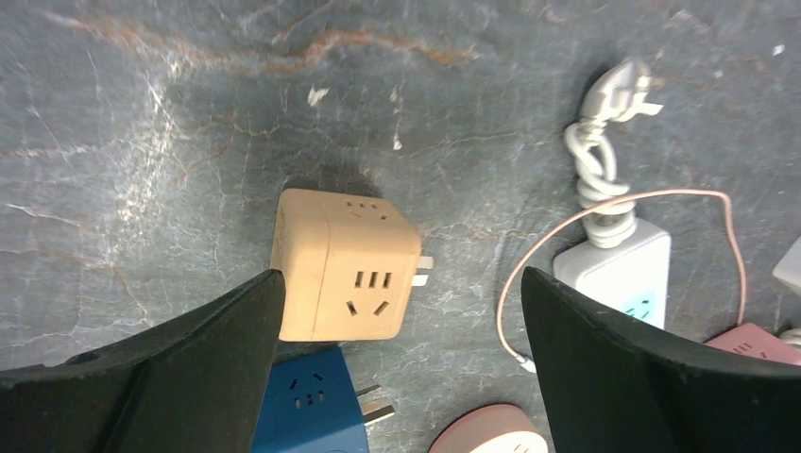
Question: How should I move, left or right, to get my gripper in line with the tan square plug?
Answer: left

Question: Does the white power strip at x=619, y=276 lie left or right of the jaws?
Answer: I'd say right.

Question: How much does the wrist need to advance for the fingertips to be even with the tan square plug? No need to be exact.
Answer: The tan square plug: 2 cm.

